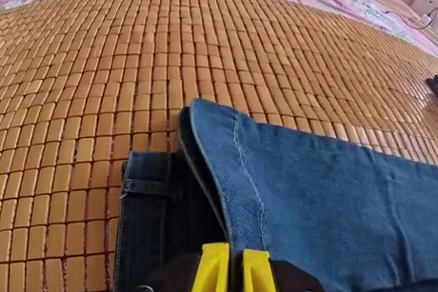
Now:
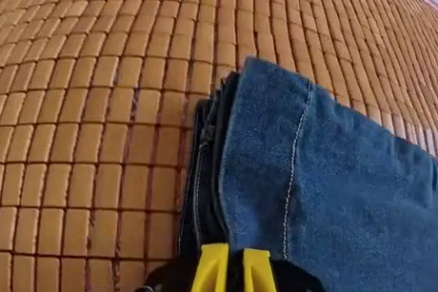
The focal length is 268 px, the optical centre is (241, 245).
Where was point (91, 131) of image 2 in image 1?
[47, 172]
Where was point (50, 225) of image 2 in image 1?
[19, 240]
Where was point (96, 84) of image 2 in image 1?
[49, 140]
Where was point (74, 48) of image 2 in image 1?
[33, 117]
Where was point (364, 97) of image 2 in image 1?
[266, 110]
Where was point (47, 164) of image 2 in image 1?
[17, 198]
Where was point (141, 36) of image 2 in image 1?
[80, 101]
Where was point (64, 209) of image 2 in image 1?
[29, 229]
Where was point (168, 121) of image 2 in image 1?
[98, 158]
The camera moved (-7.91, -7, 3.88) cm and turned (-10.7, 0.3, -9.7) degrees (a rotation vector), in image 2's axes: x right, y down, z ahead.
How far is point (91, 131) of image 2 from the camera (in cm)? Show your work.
Same point in image 1: (47, 172)
Lens distortion: too large to triangulate
Depth: about 19.3 cm
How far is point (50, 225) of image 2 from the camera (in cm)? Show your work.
Same point in image 1: (19, 240)
Lens distortion: too large to triangulate
Depth: about 17.8 cm
